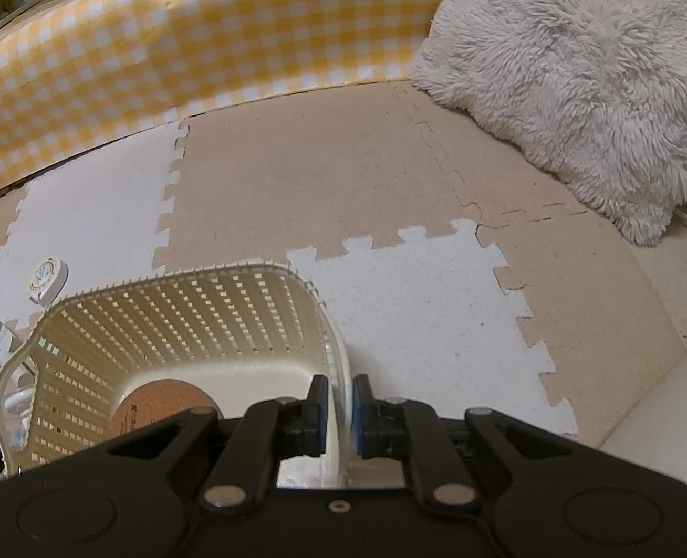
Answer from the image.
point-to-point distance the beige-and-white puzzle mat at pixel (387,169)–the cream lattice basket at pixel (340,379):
28.0 cm
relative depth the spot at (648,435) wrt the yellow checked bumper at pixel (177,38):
-20.9 cm
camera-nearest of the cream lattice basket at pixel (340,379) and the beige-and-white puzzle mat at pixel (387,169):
the cream lattice basket
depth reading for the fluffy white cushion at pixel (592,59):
24.3 cm
